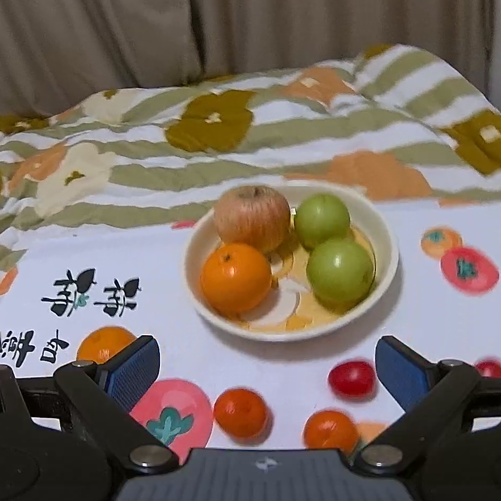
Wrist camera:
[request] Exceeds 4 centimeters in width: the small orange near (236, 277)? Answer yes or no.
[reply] yes
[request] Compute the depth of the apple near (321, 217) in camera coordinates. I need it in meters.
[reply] approximately 0.355 meters
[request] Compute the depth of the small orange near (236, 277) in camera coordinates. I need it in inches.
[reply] approximately 12.5 inches
